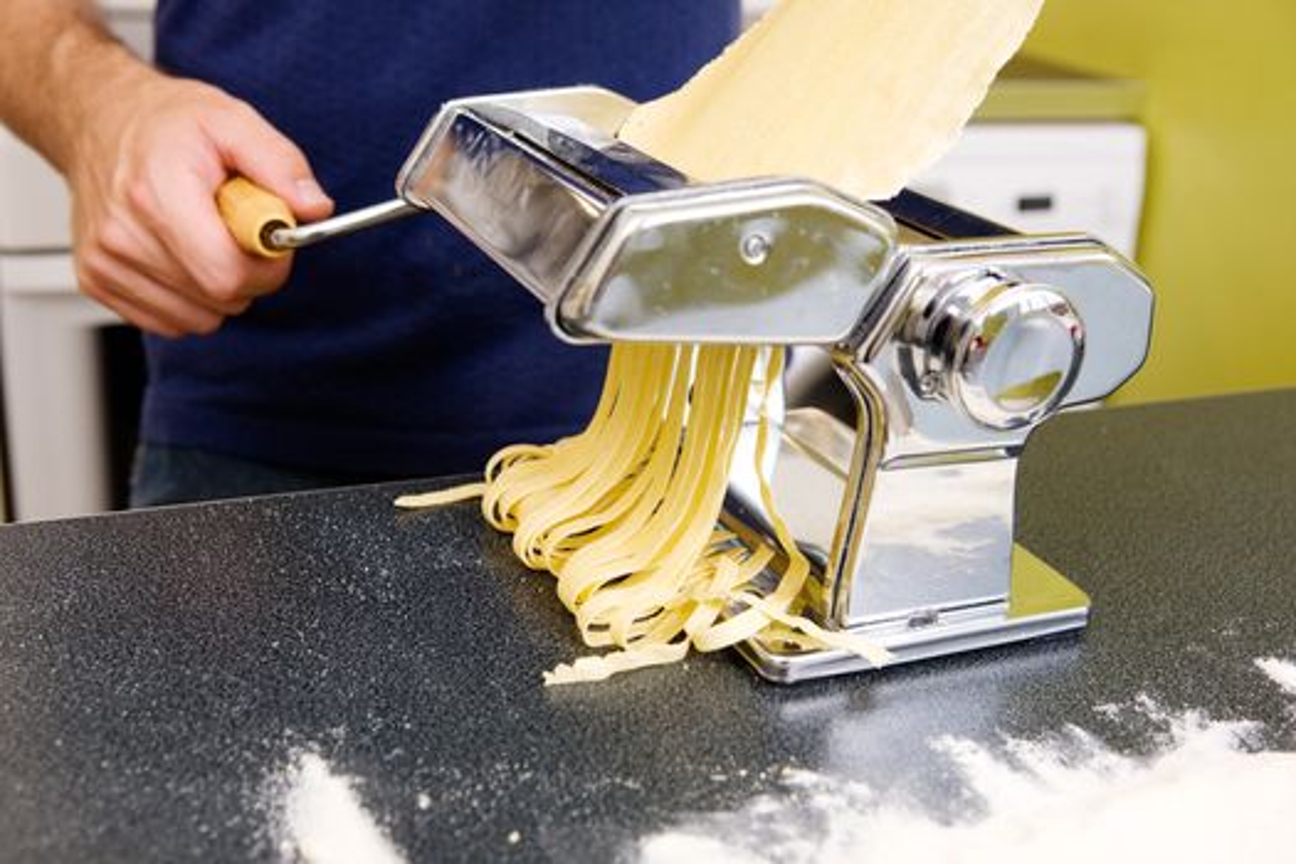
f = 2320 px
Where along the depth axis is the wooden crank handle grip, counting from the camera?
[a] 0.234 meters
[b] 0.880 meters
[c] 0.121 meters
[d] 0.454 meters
[b]
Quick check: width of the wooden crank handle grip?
0.023 meters.
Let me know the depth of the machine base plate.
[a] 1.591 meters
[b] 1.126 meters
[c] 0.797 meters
[c]
